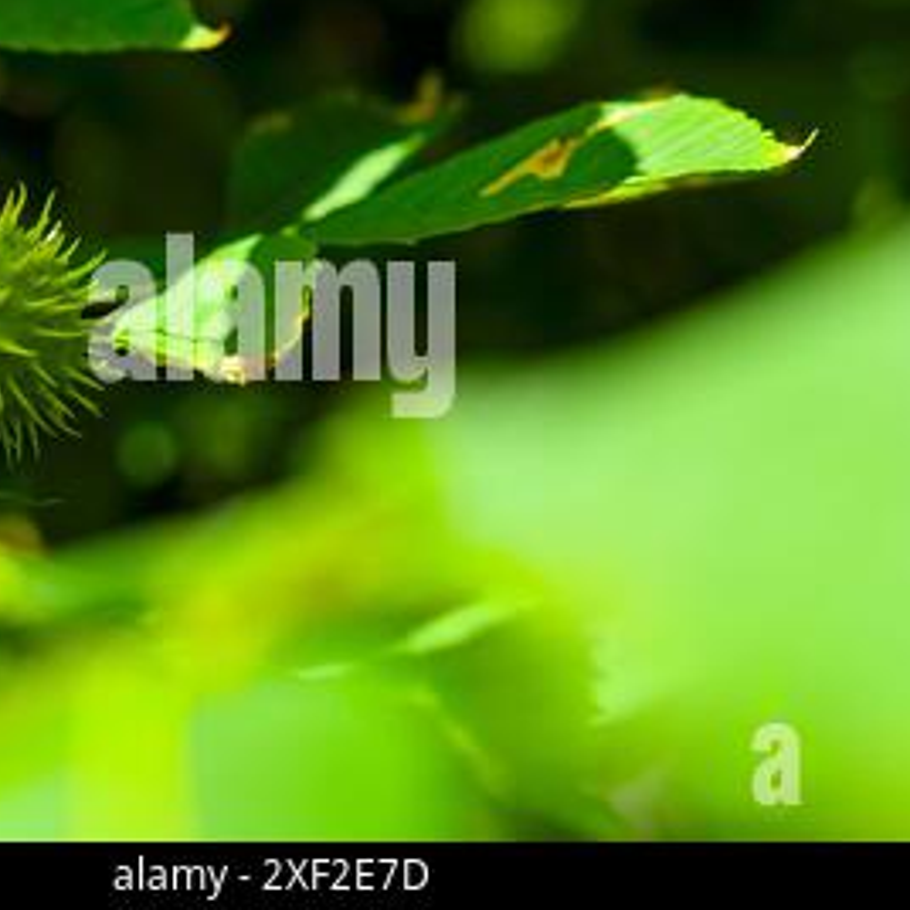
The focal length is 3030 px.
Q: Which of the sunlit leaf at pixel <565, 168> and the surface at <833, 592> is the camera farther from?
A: the sunlit leaf at pixel <565, 168>
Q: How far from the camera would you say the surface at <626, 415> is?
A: 32.1 centimeters
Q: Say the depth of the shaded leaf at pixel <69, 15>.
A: 62.7 centimeters
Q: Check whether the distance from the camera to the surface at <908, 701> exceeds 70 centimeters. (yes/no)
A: no
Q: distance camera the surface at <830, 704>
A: 31.3 centimeters
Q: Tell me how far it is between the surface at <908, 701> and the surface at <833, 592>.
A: 1.3 centimeters
